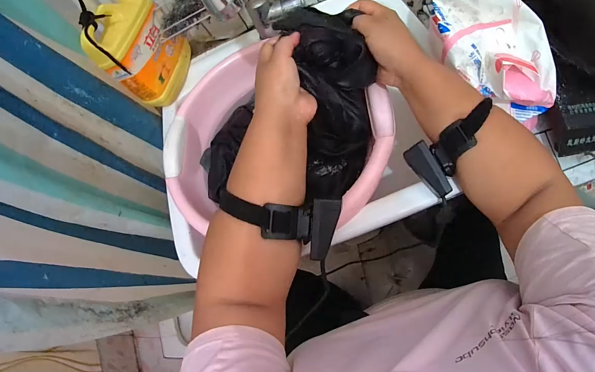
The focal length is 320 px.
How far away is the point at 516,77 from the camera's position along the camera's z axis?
0.293 meters

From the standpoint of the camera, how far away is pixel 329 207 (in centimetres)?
33.5

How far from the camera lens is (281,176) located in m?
0.327

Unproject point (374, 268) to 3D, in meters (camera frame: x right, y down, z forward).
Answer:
(0.290, 0.317, 1.155)

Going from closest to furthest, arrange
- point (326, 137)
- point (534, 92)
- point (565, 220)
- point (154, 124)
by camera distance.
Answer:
point (565, 220) → point (534, 92) → point (326, 137) → point (154, 124)

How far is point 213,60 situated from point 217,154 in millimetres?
189

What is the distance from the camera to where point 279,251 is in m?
0.327

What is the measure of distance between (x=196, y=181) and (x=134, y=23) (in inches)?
10.90

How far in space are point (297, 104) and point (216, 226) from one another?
0.518ft

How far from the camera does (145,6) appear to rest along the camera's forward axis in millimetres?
408

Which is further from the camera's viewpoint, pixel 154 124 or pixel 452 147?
pixel 154 124

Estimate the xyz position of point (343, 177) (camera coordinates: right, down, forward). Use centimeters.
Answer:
(6.4, -1.1, 43.7)

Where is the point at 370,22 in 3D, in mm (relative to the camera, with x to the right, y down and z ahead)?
(84, -192, 329)

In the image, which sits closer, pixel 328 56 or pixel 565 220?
pixel 565 220

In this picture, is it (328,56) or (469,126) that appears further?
(328,56)

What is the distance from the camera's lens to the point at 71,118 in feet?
1.242

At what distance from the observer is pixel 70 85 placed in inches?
13.65

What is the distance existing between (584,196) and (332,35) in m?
0.753

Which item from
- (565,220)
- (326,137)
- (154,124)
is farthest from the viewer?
(154,124)

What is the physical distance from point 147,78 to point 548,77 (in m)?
0.612

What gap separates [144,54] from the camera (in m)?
0.433

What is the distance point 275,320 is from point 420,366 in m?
0.167

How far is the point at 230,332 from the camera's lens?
0.907ft
